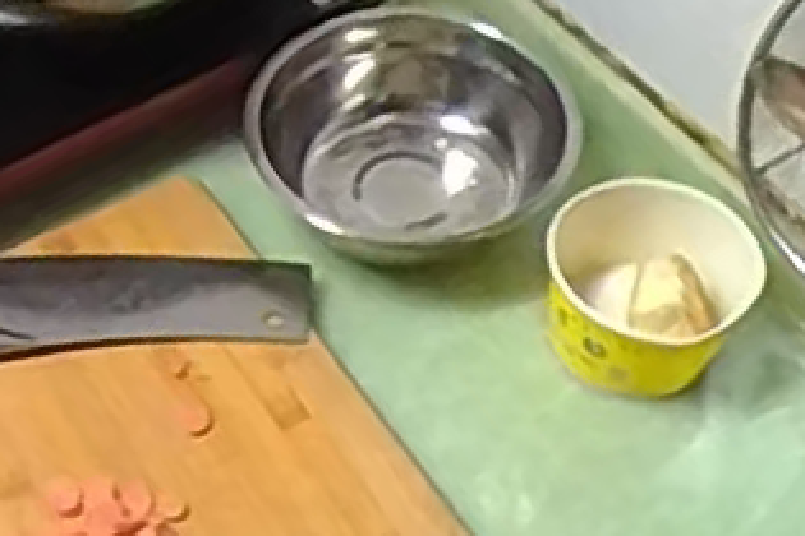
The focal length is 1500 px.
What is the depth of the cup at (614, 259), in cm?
84.6
